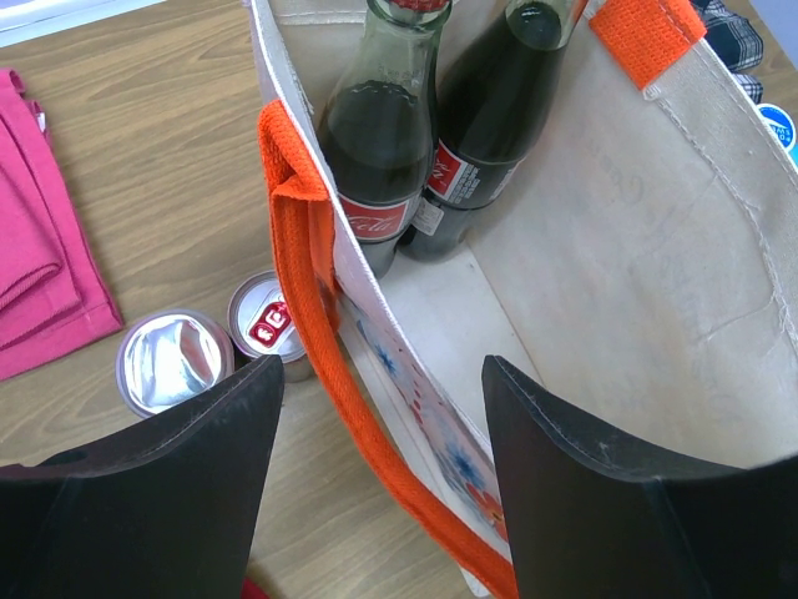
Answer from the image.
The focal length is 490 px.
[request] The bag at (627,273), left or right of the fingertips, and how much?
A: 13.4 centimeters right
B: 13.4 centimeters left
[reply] A
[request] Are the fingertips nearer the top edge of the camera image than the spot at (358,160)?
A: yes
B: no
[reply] B
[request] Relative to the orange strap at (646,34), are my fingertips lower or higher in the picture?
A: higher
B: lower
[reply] B
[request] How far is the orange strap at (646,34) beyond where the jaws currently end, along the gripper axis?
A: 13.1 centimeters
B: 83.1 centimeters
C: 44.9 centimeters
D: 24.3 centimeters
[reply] A
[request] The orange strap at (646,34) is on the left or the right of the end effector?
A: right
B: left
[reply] A
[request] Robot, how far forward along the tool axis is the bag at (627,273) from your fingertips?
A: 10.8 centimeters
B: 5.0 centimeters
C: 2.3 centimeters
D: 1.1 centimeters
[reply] A
